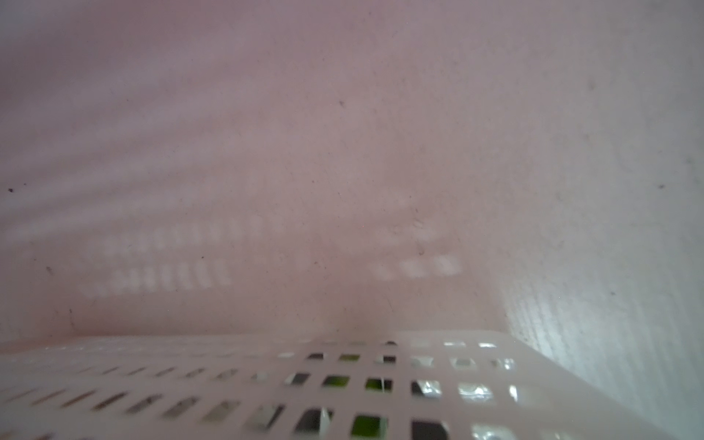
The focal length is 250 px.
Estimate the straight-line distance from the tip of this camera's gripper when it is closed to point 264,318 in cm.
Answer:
4.8

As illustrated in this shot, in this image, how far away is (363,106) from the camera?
0.309 feet

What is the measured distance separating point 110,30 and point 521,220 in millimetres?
191

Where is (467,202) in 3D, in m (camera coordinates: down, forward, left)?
(-0.005, 0.092, -0.042)

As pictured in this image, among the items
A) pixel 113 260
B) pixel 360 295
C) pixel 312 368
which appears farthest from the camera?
pixel 113 260

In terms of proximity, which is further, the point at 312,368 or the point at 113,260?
the point at 113,260

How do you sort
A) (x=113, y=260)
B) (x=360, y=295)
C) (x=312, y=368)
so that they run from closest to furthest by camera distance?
1. (x=312, y=368)
2. (x=360, y=295)
3. (x=113, y=260)

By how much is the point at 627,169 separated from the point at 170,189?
7.21 inches

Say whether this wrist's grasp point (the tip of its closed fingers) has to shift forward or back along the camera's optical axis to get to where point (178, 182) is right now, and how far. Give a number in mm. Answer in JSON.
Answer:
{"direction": "forward", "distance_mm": 23}

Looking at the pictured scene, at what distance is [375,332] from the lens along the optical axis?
106 mm

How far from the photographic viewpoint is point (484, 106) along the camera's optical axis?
8.6 cm

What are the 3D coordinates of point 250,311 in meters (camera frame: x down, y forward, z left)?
(0.043, 0.119, 0.050)

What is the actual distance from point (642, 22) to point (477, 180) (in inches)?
2.42

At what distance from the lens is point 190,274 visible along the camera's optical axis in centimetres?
12.4

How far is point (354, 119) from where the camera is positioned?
0.096 m

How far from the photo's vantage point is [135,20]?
0.109m

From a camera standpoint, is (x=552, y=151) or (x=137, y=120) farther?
(x=137, y=120)

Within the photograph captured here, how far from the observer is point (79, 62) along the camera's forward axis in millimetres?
118

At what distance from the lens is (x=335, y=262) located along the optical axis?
0.106m

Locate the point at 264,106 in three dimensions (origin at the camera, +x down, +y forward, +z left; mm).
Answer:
(-43, 103, 38)

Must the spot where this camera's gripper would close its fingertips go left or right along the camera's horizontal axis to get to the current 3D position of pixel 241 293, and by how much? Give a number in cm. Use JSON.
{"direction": "left", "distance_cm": 5.4}

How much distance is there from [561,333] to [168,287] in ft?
0.590

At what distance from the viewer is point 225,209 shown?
0.114 m

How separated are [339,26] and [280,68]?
0.027 m

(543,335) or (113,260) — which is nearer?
(543,335)

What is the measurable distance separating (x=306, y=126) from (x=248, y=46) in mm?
39

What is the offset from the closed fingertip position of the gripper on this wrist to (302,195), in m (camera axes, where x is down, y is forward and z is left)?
(-0.059, 0.011, 0.021)
